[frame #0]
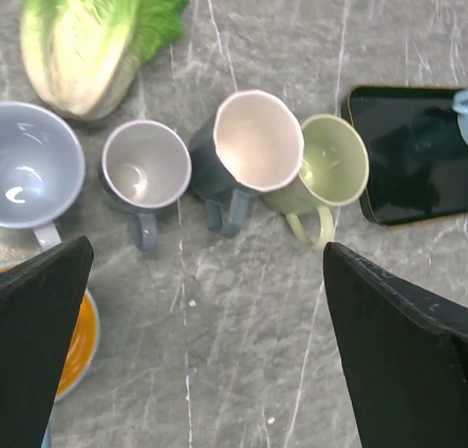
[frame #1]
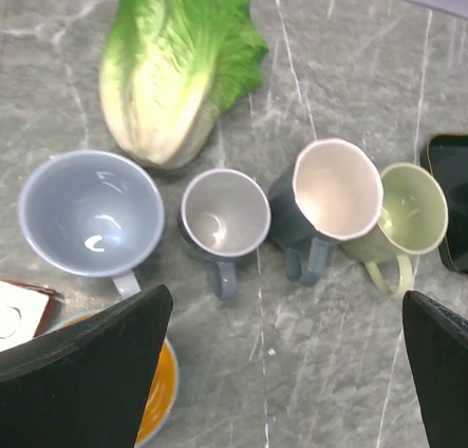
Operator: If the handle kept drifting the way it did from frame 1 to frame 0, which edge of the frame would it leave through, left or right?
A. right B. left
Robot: B.
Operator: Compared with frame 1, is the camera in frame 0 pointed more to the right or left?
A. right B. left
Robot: A.
